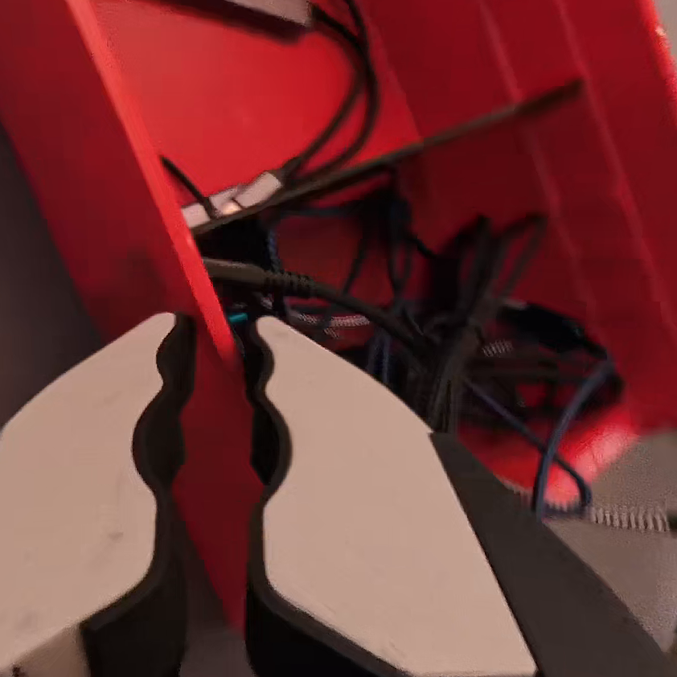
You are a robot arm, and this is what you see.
10cm — is the spot at (471, 659) closer than that to the camera?
[A] No [B] Yes
B
Guess how far the spot at (244, 66) is from the lens.
[A] 26.2cm [B] 14.3cm [C] 7.8cm [D] 4.2cm
A
For the log: distance between the spot at (510, 288) and the spot at (471, 659)?
[A] 20.8cm [B] 45.0cm
A
The spot at (613, 91) and the spot at (162, 535): which one is nearer to the camera?
[A] the spot at (162, 535) [B] the spot at (613, 91)
A
Depth reading at the spot at (510, 288)?
[A] 26.3cm [B] 53.4cm
A
Tell me if the spot at (241, 194) is beyond 10cm from the camera.
[A] Yes [B] No
A
How far are the spot at (244, 66) and the spot at (613, 91) from each other?
[A] 25.7cm [B] 13.8cm
B
